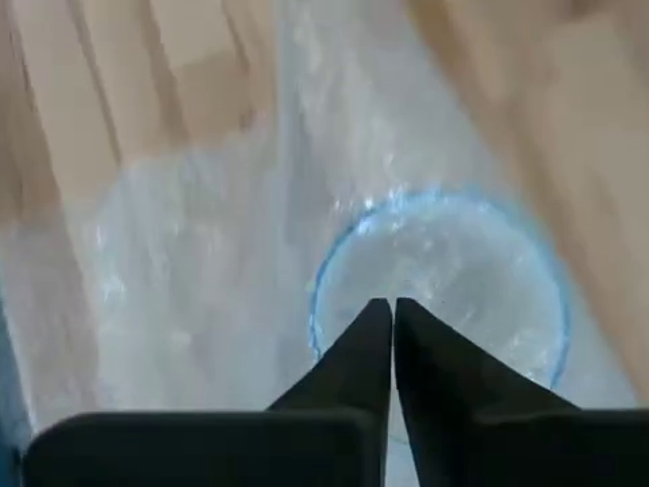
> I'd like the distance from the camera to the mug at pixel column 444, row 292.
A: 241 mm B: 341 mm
A
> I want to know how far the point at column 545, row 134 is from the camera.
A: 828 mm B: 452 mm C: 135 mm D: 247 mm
D
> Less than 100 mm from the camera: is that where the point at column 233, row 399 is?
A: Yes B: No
B
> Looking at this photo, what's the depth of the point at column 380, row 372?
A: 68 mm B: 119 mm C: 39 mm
A
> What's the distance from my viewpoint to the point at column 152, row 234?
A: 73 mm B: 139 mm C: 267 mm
C
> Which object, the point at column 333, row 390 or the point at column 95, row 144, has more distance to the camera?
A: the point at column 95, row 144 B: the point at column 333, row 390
A
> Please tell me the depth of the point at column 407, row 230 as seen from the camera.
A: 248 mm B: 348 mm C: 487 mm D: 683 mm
A
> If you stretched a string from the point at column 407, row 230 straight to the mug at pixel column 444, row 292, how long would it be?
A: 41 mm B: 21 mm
A
